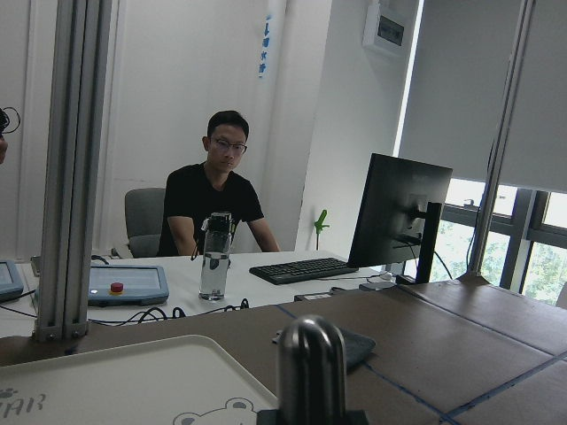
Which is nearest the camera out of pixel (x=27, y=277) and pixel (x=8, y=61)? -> In this photo, of pixel (x=27, y=277) and pixel (x=8, y=61), the one closer to the camera is pixel (x=27, y=277).
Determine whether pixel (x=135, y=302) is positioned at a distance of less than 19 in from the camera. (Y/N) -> N
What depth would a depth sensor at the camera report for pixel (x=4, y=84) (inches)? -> Pixel (x=4, y=84) lies at roughly 83 in from the camera.
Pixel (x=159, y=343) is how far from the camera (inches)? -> The estimated depth of pixel (x=159, y=343) from the camera is 24 in.
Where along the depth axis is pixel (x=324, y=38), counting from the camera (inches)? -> In camera coordinates, pixel (x=324, y=38) has a depth of 95 in.
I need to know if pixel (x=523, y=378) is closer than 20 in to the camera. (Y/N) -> N
